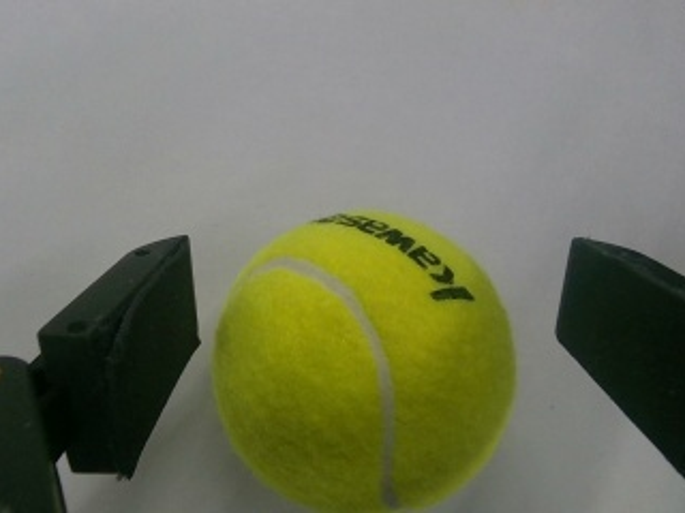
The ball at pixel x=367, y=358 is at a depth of 7.5 cm.
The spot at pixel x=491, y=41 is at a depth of 21.4 cm.
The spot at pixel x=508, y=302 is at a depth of 16.5 cm.
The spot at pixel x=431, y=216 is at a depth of 16.9 cm.
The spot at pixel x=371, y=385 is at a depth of 7.5 cm.
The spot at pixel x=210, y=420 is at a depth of 12.3 cm.
